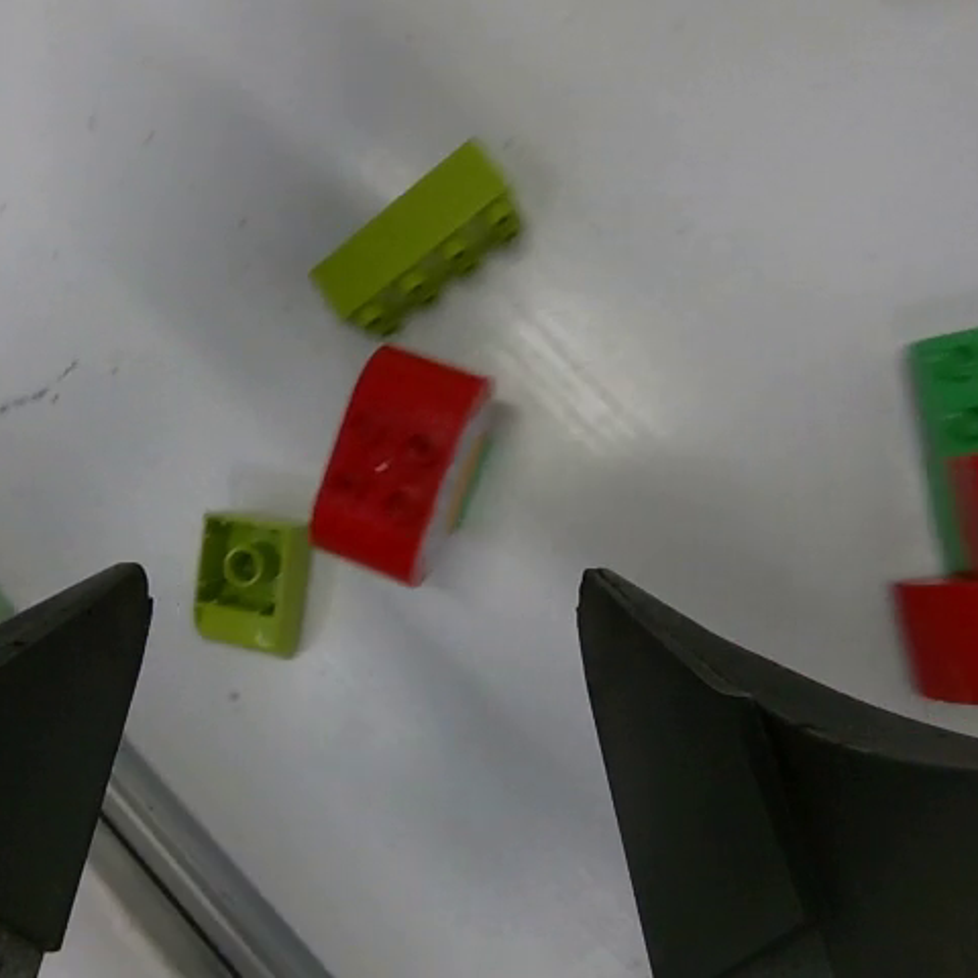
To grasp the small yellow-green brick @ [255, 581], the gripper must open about 36mm.
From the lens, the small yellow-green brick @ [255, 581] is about 262mm away.
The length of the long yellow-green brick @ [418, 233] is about 63mm.
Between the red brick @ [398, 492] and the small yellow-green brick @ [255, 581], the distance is 76mm.
